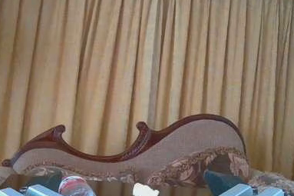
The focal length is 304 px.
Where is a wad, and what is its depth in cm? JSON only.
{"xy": [146, 192], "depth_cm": 71.9}
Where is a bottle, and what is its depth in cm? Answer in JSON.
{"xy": [76, 188], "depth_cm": 56.6}
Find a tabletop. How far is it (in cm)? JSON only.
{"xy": [119, 193], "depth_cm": 75.7}
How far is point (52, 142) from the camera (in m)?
2.01
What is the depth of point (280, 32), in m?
2.94
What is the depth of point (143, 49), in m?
2.68
